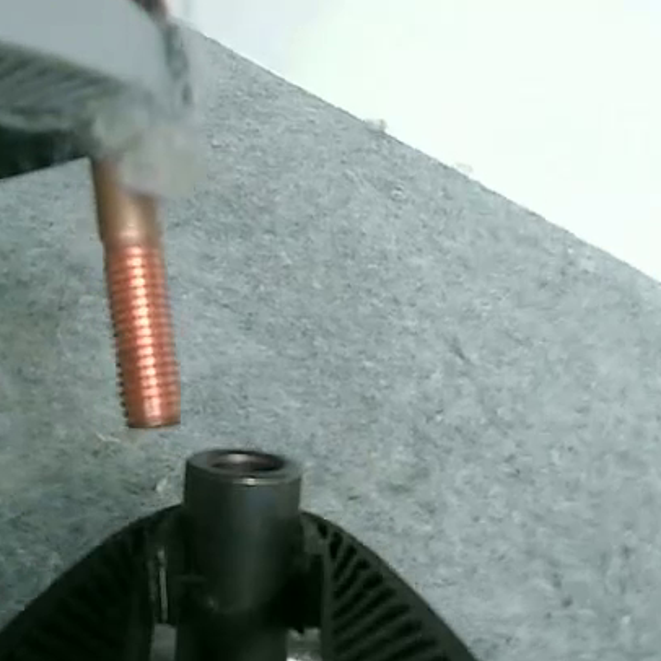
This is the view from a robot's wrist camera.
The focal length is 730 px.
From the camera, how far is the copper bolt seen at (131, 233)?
0.114 m
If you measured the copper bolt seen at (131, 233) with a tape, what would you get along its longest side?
0.037 m
